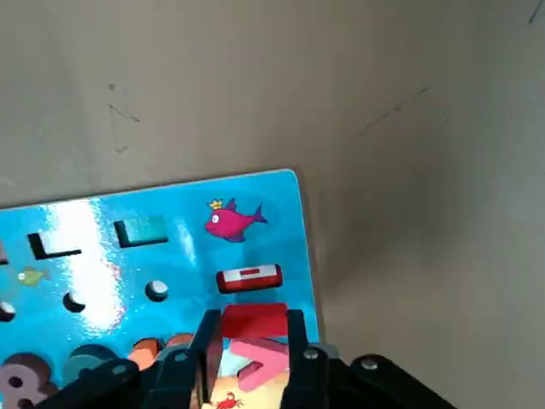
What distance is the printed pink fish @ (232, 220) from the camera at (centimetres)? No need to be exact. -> ~17 centimetres
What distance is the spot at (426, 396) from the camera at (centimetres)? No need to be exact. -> ~9 centimetres
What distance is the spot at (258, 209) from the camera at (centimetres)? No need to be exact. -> ~16 centimetres
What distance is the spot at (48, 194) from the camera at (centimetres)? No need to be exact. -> ~17 centimetres
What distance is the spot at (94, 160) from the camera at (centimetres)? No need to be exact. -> ~16 centimetres
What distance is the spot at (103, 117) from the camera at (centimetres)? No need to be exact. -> ~16 centimetres
